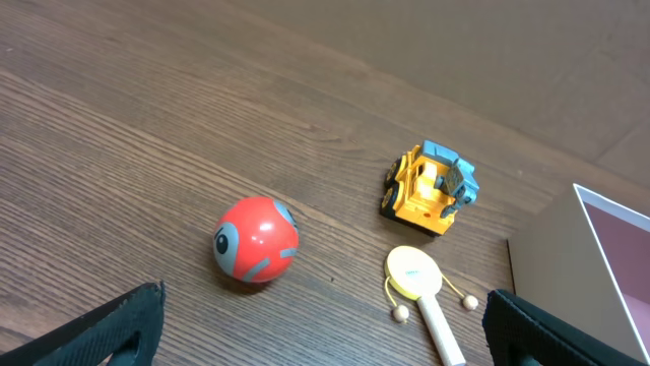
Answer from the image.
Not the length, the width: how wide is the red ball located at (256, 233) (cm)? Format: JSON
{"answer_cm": 5.5}
